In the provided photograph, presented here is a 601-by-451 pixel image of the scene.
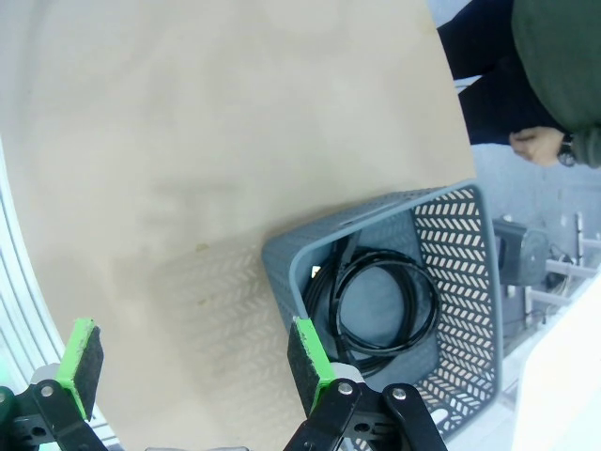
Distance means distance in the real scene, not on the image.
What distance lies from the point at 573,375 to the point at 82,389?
3.700 ft

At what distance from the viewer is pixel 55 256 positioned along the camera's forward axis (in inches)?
11.51

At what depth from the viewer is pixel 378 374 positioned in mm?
439

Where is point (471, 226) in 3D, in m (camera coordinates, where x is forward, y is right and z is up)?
(0.345, 0.190, 0.006)

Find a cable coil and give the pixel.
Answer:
[380,303]

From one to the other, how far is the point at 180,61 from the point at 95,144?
12.6cm

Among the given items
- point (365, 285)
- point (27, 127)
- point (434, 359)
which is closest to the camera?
point (27, 127)

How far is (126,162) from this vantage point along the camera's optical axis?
1.023 ft

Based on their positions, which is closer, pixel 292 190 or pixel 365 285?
pixel 292 190

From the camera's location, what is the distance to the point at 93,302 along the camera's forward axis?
1.018ft

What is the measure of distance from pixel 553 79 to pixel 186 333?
2.308ft

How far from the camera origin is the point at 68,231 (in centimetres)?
29.6

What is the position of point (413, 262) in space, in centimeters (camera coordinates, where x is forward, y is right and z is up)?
(41.4, 14.3, -3.9)

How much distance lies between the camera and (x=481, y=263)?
0.348m

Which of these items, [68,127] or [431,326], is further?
[431,326]

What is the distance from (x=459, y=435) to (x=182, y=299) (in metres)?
0.378

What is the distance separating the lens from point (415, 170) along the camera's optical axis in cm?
42.8

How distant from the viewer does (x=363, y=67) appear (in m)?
0.390
